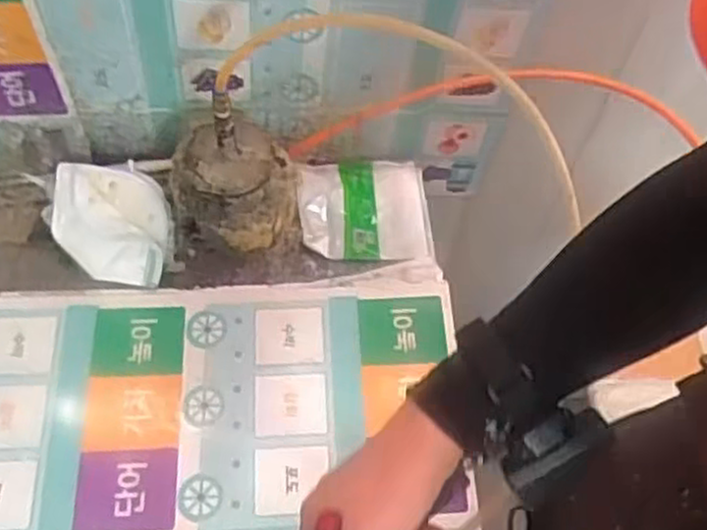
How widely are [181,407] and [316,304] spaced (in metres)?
0.167

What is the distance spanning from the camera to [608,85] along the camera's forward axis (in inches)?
30.36

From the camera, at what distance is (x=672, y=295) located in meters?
0.475

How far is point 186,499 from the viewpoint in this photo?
0.682m

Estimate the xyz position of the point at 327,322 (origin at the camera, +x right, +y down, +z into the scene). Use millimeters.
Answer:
(-26, 58, 770)

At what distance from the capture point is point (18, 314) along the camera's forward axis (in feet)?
2.484

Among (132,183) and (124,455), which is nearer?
(124,455)

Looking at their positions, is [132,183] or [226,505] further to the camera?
[132,183]

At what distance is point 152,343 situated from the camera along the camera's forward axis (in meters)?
0.752

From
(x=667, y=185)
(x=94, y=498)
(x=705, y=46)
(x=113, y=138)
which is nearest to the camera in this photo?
(x=705, y=46)

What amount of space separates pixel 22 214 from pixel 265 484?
400mm

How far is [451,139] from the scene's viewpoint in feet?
2.885

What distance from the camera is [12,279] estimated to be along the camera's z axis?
0.785 metres

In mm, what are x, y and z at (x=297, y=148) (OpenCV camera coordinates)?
(-64, -132, 866)

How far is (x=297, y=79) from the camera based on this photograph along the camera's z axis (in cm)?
77.0

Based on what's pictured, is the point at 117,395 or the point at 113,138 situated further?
the point at 113,138

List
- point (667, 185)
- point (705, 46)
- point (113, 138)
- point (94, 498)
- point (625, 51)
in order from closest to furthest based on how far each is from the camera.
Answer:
point (705, 46)
point (667, 185)
point (94, 498)
point (625, 51)
point (113, 138)

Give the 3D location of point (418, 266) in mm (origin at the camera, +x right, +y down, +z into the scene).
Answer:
(70, 2, 810)

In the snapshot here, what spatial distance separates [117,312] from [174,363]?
0.081 m

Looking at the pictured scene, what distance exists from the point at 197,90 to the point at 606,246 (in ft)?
1.515

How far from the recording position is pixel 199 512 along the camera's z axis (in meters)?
0.676

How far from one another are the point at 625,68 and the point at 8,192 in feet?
2.163

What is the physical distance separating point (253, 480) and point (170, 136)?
1.227ft
